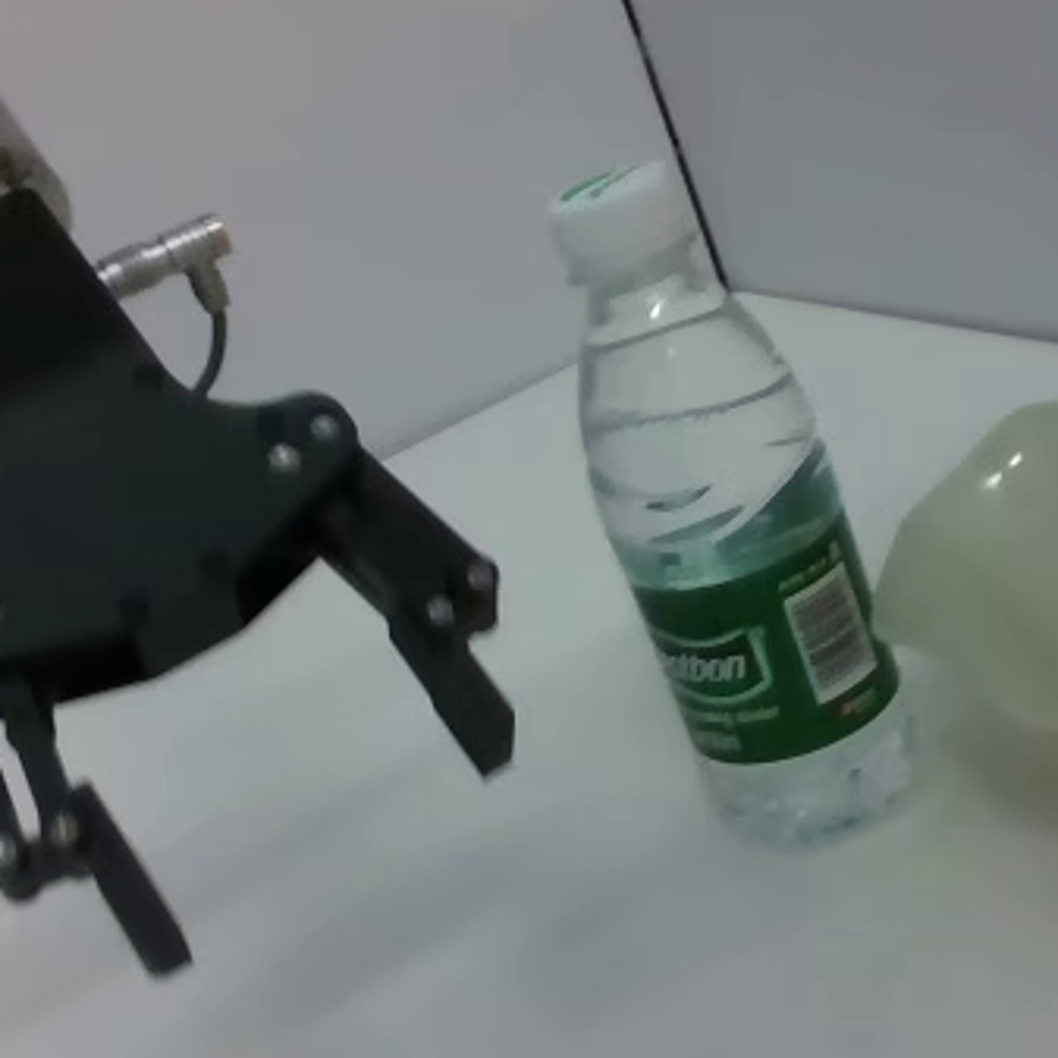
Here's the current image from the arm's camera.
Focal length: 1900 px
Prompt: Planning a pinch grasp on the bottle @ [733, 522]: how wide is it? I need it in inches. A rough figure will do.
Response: 2

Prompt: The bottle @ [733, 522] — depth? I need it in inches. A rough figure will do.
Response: 18

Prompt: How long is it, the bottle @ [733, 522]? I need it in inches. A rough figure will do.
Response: 7

